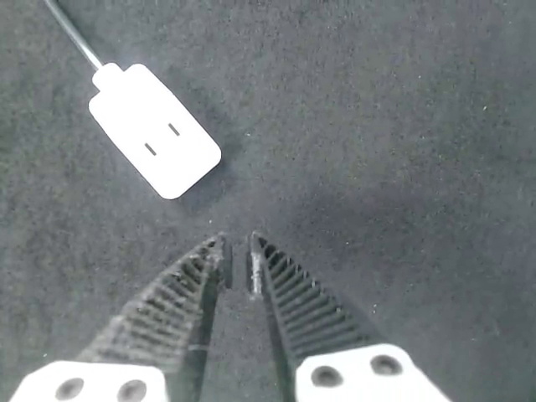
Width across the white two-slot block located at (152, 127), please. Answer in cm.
3.0 cm

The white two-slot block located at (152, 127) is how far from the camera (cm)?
15.0 cm

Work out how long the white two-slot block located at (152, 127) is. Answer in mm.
58 mm

